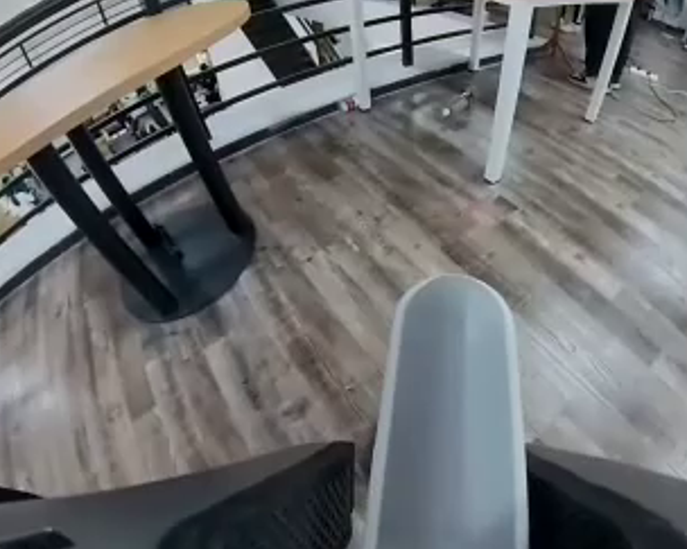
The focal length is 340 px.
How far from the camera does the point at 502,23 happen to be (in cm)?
206.2

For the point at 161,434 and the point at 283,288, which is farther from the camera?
the point at 283,288

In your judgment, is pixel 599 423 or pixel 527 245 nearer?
pixel 599 423

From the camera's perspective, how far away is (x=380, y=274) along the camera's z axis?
1106 mm

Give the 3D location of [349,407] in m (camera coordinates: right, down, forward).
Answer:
(0.006, 0.348, 0.866)

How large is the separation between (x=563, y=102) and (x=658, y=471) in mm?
1966

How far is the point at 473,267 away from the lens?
3.436ft

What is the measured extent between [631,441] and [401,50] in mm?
2410

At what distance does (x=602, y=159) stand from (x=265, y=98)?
72.46 inches

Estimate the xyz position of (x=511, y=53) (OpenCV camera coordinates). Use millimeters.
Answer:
(495, -712, 876)

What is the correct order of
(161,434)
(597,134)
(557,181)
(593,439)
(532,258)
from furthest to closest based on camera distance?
1. (597,134)
2. (557,181)
3. (532,258)
4. (161,434)
5. (593,439)

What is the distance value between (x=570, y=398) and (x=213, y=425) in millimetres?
975

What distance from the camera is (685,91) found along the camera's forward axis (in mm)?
1644

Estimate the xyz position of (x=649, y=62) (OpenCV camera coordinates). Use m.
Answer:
(2.654, -2.016, 2.007)

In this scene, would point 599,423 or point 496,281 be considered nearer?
point 599,423

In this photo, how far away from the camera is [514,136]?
4.805 feet

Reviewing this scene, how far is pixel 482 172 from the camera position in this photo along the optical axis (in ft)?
4.354

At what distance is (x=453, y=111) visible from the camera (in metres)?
1.627

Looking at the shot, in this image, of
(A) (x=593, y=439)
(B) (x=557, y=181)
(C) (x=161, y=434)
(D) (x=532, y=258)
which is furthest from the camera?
(B) (x=557, y=181)

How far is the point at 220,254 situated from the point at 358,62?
1.167 m

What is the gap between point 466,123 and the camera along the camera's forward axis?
158.4cm

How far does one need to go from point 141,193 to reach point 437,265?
146.2 centimetres

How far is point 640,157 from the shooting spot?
4.093 ft
